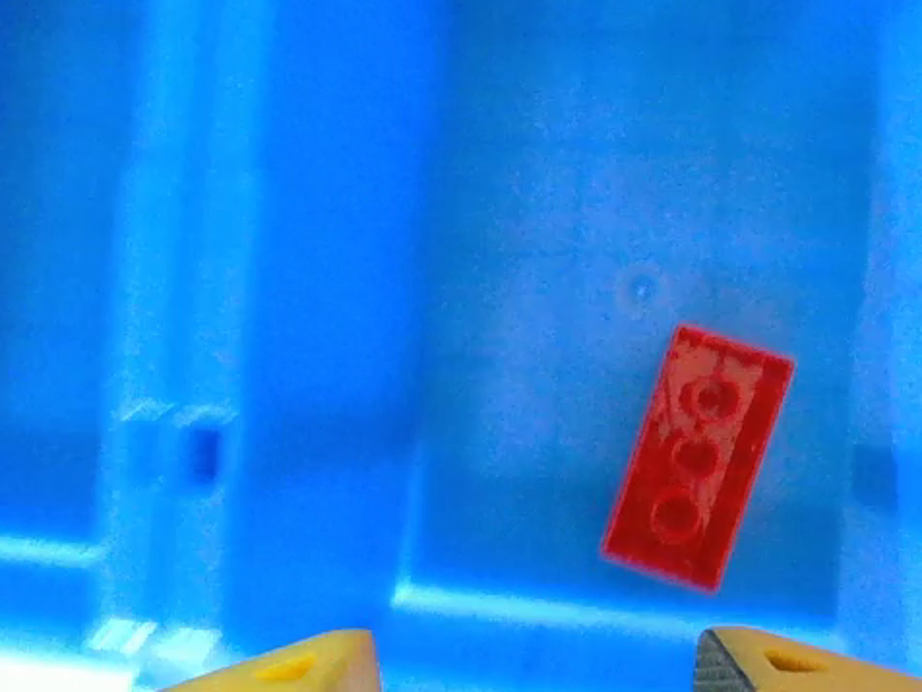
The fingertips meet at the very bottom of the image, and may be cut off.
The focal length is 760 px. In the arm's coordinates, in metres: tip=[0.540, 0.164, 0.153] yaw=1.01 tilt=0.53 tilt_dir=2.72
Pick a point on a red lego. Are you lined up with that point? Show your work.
Red lego: at (717, 400)
Spot straight below the gripper: (572, 535)
Offset right in the image ≈ 0.040 m
Offset up in the image ≈ 0.038 m
Image right, in the arm's axes = (cos(yaw), sin(yaw)) = (cos(1.01), sin(1.01)) = (0.532, 0.847)
Image up, in the arm's axes = (-sin(yaw), cos(yaw)) = (-0.847, 0.532)
Move = offset right * image right + offset up * image up = 0.040 * (0.532, 0.847) + 0.038 * (-0.847, 0.532) = (-0.011, 0.054) m
New position = tip + move = (0.540, 0.164) + (-0.011, 0.054) = (0.529, 0.218) m
Length of the move = sqrt((-0.011)^2 + 0.054^2) = 0.055 m
Lined up (within 0.02 m)? 0.055 >= 0.02, so no
